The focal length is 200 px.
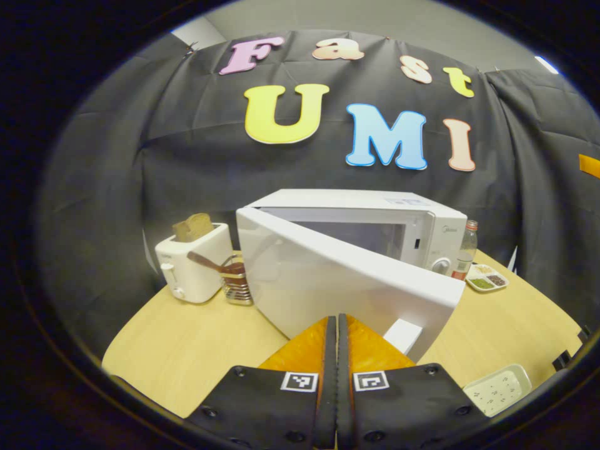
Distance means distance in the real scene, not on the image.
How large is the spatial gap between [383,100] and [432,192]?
529 millimetres

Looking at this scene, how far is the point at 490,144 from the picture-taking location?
60.9 cm

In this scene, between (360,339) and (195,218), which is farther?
(195,218)

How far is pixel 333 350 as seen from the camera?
0.298 ft

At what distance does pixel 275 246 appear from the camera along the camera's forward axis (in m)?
0.240

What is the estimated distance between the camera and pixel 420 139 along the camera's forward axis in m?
0.687

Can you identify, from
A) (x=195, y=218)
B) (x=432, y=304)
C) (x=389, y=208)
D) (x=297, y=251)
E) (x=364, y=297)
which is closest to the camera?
(x=432, y=304)

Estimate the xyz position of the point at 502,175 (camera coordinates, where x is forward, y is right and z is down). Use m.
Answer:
(0.618, 1.054, -0.319)

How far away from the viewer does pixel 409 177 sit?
74.2 centimetres

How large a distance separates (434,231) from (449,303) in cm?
26.9

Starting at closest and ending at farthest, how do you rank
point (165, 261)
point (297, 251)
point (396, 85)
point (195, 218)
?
1. point (297, 251)
2. point (165, 261)
3. point (195, 218)
4. point (396, 85)

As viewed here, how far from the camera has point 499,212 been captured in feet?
2.126

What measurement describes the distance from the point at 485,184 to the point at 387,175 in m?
0.576

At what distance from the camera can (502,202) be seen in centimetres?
61.9

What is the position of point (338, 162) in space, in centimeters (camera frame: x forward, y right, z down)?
(75.1, 14.6, -28.3)

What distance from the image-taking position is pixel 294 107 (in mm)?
705

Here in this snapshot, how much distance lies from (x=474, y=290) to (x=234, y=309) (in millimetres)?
694

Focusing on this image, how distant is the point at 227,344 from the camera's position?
327 mm

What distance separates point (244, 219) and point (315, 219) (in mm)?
126

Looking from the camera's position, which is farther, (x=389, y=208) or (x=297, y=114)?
(x=297, y=114)

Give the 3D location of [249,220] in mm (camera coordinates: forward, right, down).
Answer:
(293, -77, -7)

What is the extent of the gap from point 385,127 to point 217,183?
749mm

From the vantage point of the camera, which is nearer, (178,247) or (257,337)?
(257,337)
